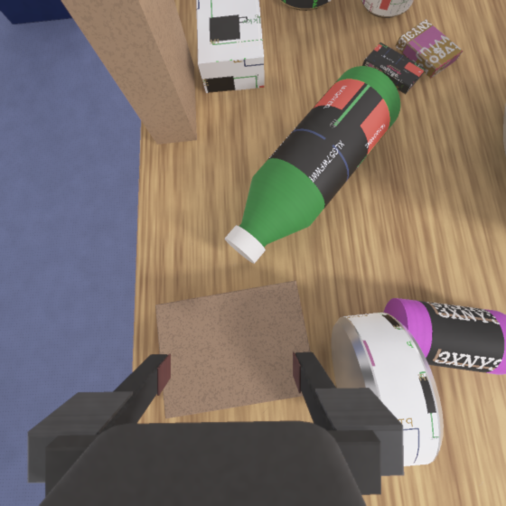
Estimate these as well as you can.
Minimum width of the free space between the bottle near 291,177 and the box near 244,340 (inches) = 0.7
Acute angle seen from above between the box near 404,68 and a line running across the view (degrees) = 41
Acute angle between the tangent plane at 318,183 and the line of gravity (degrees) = 53
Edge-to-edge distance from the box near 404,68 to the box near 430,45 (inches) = 0.2
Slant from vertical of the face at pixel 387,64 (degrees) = 90
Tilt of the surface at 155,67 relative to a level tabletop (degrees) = 90
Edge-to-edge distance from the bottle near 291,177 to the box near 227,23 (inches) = 2.6
